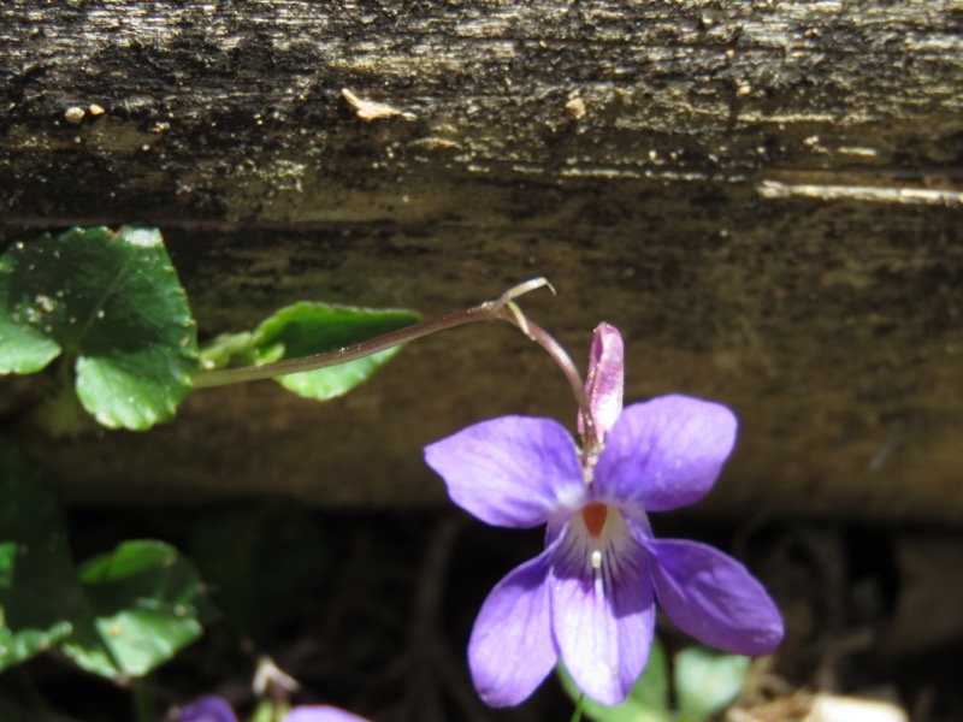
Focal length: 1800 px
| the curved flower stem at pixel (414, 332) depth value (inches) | 3.9 |
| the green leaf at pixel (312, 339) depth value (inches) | 4.2 |
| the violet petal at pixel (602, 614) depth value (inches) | 4.0 |
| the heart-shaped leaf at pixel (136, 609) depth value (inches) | 4.6 |
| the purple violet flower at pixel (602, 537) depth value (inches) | 4.1 |
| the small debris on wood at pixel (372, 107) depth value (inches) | 3.9 |
